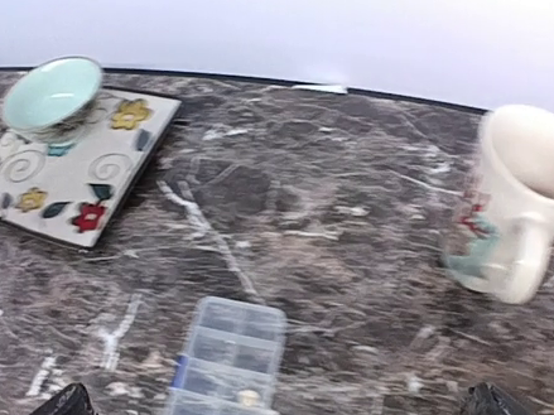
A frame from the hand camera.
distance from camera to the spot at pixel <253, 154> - 438 mm
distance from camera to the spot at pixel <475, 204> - 279 mm
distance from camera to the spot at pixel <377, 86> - 515 mm
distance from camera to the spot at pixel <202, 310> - 337 mm
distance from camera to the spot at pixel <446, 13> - 416 mm
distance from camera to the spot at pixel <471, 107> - 505 mm
